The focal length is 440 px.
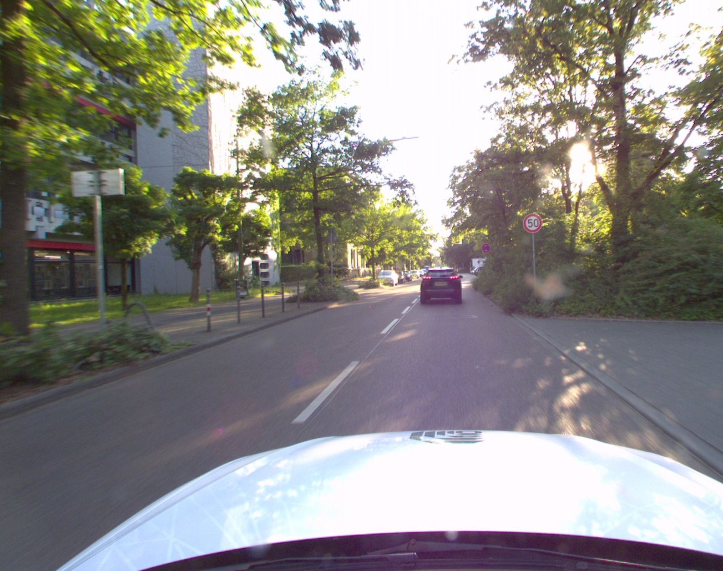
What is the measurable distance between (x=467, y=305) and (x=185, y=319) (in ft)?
32.3

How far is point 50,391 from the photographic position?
21.2 ft

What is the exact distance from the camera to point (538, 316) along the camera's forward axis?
11944mm

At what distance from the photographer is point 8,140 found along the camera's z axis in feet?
25.1

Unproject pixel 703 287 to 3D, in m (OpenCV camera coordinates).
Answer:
(7.88, 0.06, 8.96)

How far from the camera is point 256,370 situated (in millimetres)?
7356

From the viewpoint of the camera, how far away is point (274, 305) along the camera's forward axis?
20541 millimetres

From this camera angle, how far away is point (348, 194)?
2219 cm

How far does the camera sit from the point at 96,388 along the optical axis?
22.6 feet

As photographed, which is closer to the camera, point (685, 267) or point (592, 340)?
point (592, 340)

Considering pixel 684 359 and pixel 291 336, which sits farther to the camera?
pixel 291 336

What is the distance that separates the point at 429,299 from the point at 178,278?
19.4 m

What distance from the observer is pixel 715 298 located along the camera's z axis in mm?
9022

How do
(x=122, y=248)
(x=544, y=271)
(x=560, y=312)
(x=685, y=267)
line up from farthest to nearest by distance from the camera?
(x=122, y=248) → (x=544, y=271) → (x=560, y=312) → (x=685, y=267)

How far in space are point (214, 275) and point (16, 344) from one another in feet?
81.4

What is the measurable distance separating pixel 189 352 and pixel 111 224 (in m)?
11.2

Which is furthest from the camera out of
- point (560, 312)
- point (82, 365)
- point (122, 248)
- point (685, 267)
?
point (122, 248)

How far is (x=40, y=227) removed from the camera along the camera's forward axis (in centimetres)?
2514

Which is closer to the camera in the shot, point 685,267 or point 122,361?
point 122,361

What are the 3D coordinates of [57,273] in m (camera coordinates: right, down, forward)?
(-19.15, -0.91, 32.70)

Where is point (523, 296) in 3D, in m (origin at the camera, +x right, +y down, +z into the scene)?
(5.27, 0.37, 13.52)

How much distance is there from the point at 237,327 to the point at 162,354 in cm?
367

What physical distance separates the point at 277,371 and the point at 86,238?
15.2 m
